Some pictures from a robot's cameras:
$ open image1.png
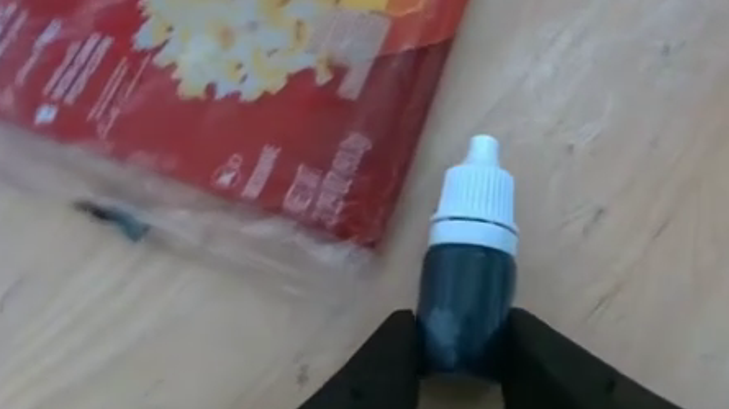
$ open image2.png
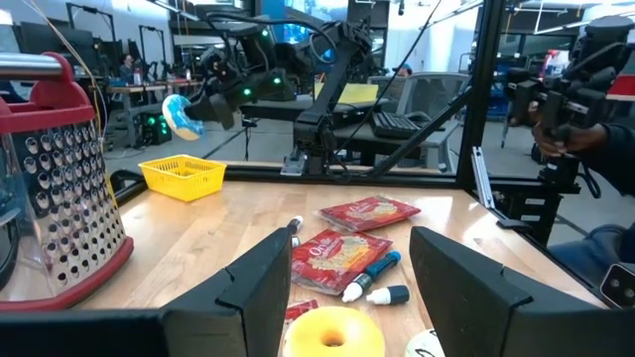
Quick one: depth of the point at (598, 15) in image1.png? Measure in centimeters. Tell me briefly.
That's 12.1 centimeters.
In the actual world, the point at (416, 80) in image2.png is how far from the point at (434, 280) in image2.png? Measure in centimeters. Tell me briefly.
Close to 176.4 centimeters.
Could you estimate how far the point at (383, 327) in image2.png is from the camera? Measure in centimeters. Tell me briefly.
About 32.4 centimeters from the camera.
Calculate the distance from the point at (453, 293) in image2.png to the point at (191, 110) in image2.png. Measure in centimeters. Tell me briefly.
Approximately 57.0 centimeters.
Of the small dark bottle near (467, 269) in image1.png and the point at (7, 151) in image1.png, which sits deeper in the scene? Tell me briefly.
The point at (7, 151) in image1.png sits farther back.
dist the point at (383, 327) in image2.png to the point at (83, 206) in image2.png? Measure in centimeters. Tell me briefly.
Close to 34.0 centimeters.
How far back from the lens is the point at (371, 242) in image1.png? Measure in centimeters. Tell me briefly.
Roughly 9.9 centimeters.
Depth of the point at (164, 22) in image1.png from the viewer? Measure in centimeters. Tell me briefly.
About 11.2 centimeters from the camera.
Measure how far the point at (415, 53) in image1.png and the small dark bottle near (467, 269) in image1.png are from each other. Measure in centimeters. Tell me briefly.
Estimated: 4.3 centimeters.
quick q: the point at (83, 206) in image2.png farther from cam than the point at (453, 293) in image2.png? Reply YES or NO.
YES
